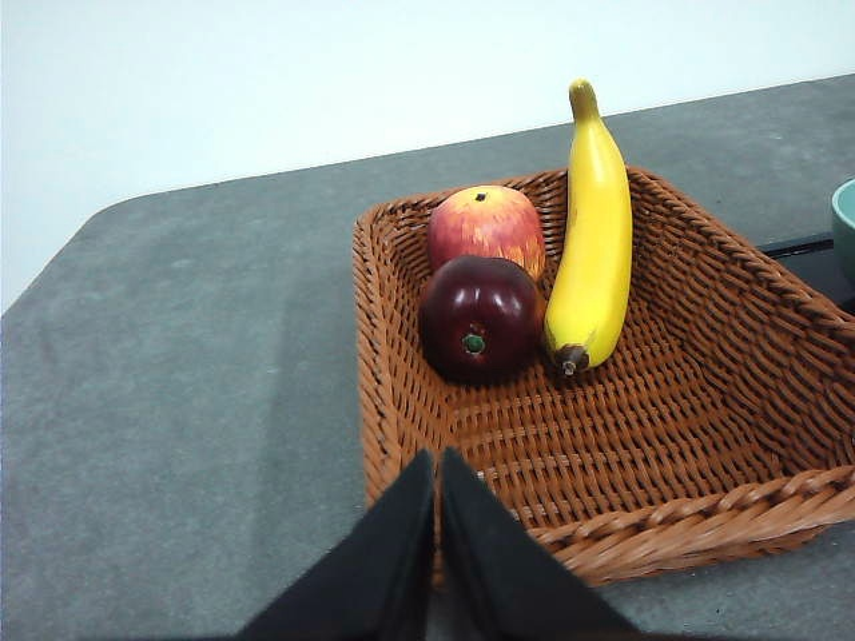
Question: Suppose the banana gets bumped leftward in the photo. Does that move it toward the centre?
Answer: yes

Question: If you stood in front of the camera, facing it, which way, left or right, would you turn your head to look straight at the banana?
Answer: left

